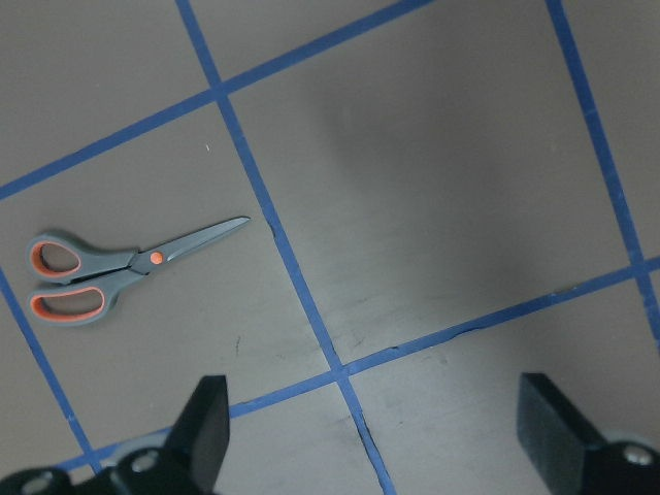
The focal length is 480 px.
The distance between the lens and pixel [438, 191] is 0.359 meters.
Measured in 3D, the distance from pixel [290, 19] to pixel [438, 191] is 0.165 meters.
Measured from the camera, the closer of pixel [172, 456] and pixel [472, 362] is pixel [172, 456].
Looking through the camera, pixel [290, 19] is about 0.347 meters away.
